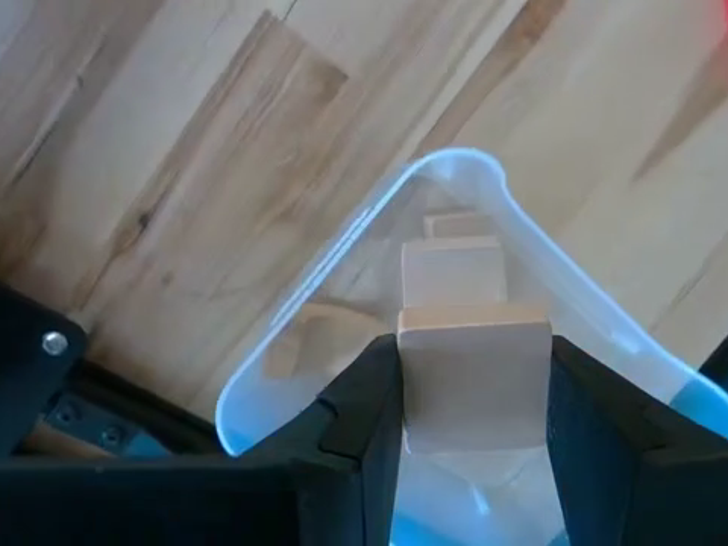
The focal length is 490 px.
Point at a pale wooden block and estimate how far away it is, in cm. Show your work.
Location: (475, 348)
Opposite edges: (473, 306), (479, 449)
Span in pixels = sqrt((479 - 473)**2 + (449 - 306)**2) = 143 px
True span ~ 3.0 cm
Depth = focal length * true span / span in pixels = 490 * 3.0 / 143 = 10.3 cm
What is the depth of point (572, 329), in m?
0.28
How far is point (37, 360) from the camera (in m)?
0.20
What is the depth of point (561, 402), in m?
0.09
